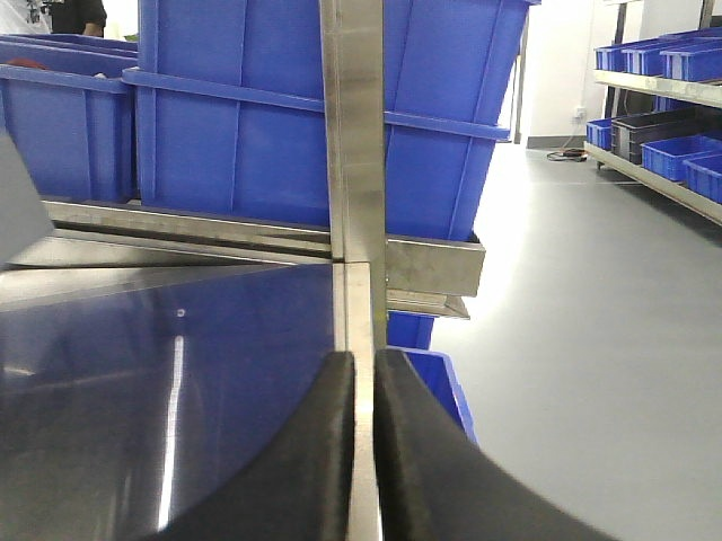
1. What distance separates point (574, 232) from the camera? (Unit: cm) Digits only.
310.9
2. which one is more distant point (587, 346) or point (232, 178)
point (587, 346)
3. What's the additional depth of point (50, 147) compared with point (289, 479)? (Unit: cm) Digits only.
64.5
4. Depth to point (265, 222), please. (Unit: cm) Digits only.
70.6
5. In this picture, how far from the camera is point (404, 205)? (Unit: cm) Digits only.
73.8
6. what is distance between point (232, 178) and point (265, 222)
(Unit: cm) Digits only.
7.7
